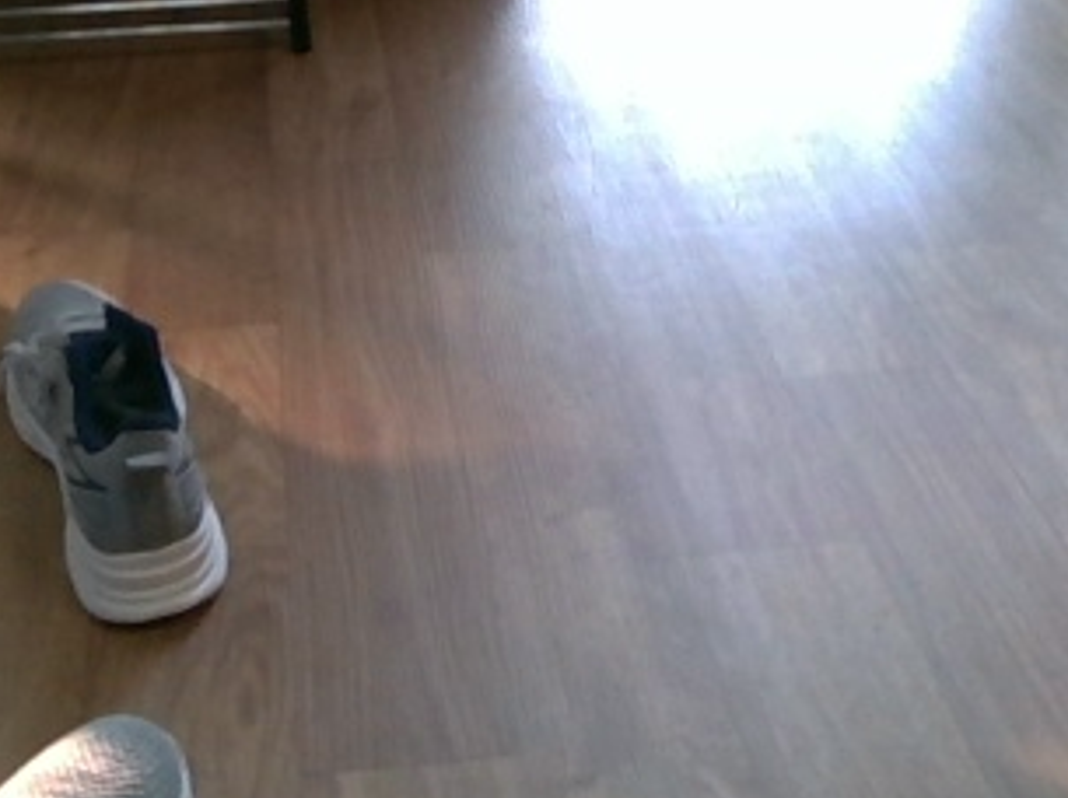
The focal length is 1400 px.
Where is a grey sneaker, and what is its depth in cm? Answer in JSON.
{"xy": [92, 393], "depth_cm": 70.5}
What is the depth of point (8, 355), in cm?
79.6
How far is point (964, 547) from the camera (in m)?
0.799
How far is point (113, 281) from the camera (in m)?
1.016
